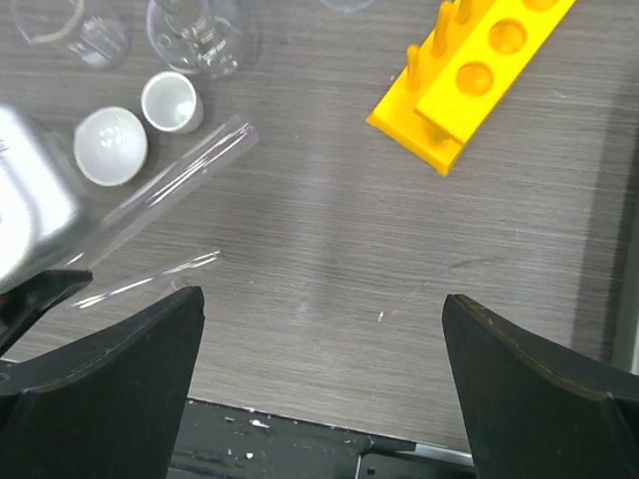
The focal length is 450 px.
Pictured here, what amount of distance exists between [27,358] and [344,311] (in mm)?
292

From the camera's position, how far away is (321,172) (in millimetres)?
376

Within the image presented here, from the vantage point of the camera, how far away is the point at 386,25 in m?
0.37

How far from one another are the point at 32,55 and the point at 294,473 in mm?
436

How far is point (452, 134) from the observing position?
271 millimetres

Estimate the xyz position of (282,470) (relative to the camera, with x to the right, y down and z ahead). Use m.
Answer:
(-0.031, 0.193, 0.372)

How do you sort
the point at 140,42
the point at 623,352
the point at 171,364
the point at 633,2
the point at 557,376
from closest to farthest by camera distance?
the point at 557,376, the point at 171,364, the point at 623,352, the point at 633,2, the point at 140,42

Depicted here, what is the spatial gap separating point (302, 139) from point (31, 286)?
0.25 m

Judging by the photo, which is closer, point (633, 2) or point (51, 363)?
point (51, 363)

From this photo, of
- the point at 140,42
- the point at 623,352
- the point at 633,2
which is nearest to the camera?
the point at 623,352

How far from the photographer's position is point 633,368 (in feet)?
0.92

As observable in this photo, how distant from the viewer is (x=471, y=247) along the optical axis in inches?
14.05

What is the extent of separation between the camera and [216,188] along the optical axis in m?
0.39

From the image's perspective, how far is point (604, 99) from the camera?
1.135 ft

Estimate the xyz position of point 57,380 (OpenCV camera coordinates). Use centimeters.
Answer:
(-4.4, 2.4, 7.5)

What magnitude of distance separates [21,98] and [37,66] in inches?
1.29

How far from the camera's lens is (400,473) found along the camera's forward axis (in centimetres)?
35.3

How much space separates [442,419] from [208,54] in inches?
13.30

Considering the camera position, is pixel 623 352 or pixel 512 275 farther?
pixel 512 275

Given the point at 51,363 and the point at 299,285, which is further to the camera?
the point at 299,285

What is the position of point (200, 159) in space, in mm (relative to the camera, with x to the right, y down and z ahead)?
(-102, -68, 391)

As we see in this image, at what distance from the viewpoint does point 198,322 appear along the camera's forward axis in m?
0.15

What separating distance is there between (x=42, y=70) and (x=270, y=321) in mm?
307
